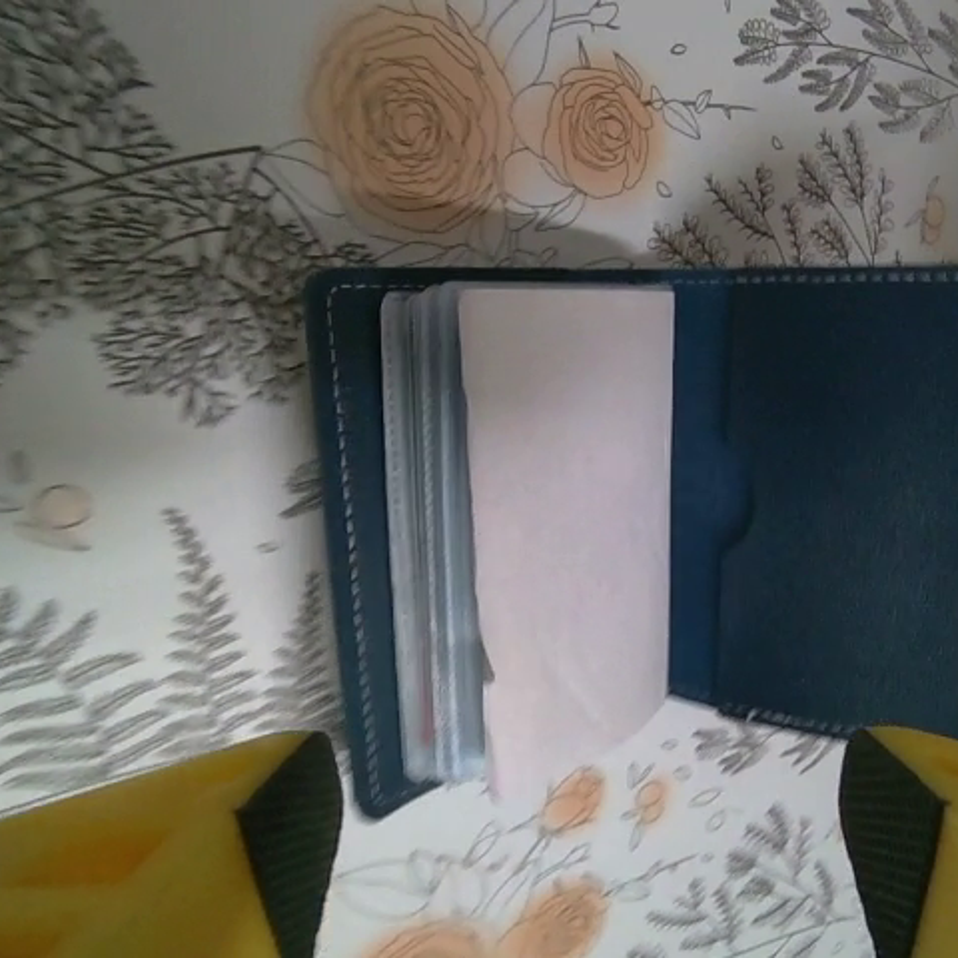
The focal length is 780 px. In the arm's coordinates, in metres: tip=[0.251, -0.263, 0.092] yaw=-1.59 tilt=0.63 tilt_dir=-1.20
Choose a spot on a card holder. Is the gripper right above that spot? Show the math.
Card holder: pixel (845, 434)
Spot straight below the gripper: (406, 612)
Error right in the picture ≈ 0.088 m
Error up in the picture ≈ 0.027 m
Picture right, in the arm's axes = (cos(yaw), sin(yaw)) = (cos(-1.59), sin(-1.59)) = (-0.019, -1.000)
Picture up, in the arm's axes = (-sin(yaw), cos(yaw)) = (1.000, -0.019)
Move = error right × picture right + error up × picture up = 0.088 × (-0.019, -1.000) + 0.027 × (1.000, -0.019) = (0.025, -0.089) m
New position = tip + move = (0.251, -0.263) + (0.025, -0.089) = (0.276, -0.352) m
Length of the move = √(0.025² + (-0.089)²) = 0.092 m
Lined up (within 0.02 m)? 0.092 ≥ 0.02, so no
